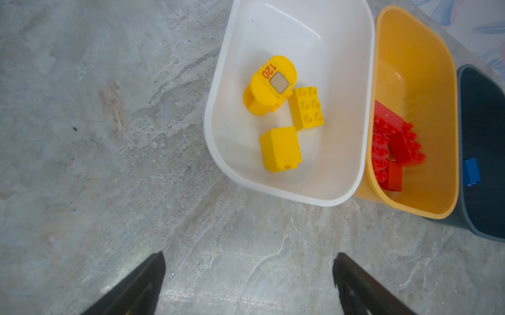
To get my fingers lined up with the white container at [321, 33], which way and how far do I move sideways? Use centimeters. Round it. Count right as positive.
+11
To get my fingers lined up with the yellow brick at [304, 101], which way and how far do I move sideways? Use centimeters. Round it. Use signs: + is right.
+7
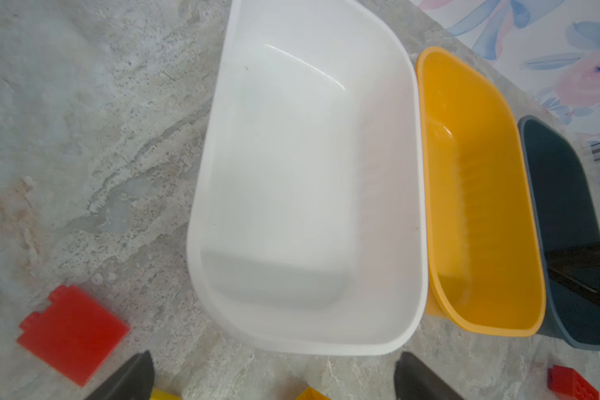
To get my fingers lined up with the white plastic tub at [307, 236], which way and how far do I move sideways? Use centimeters. Round it. Use signs: + is right.
+3
To get my fingers lined up with the yellow tub at [488, 290], which way and how far do I move sideways? Use centimeters. Round it. Positive means right.
+23
